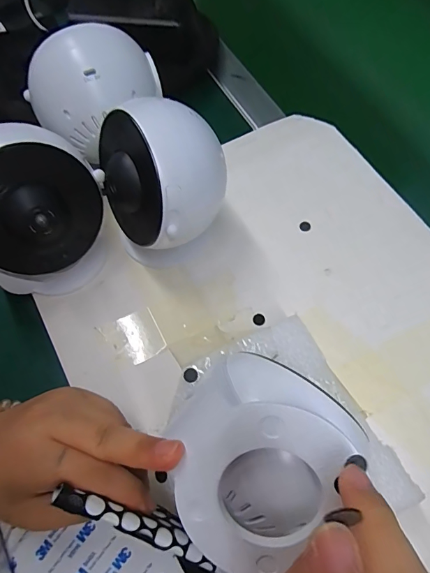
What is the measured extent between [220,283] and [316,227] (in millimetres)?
111

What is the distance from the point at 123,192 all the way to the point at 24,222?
0.07 m

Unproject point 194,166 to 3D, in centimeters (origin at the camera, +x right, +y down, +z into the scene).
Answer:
(-1.4, -8.2, 27.8)

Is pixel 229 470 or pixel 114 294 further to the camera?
pixel 114 294

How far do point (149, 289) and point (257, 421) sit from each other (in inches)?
8.01

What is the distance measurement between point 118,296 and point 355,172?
0.866ft

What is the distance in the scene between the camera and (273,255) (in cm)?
36.4

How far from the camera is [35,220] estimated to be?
0.28 metres

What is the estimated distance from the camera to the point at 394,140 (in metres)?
1.24

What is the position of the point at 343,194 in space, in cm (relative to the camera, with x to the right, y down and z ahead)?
(12.6, -8.9, 39.5)

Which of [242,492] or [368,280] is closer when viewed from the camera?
[242,492]

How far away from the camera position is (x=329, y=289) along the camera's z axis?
13.54 inches

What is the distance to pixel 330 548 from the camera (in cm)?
9.1

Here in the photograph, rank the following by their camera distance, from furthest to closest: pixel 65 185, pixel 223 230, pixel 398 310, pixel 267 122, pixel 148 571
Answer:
pixel 267 122, pixel 223 230, pixel 398 310, pixel 65 185, pixel 148 571

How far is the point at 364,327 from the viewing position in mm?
325

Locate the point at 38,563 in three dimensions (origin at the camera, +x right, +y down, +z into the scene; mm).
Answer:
(-110, 172, 226)

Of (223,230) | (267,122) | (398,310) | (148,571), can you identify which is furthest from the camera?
(267,122)

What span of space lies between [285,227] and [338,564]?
0.32 m

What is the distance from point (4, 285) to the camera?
1.059 feet

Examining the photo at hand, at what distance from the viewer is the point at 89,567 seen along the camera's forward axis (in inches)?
8.78

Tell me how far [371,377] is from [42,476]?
24.3cm

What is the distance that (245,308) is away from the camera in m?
0.34
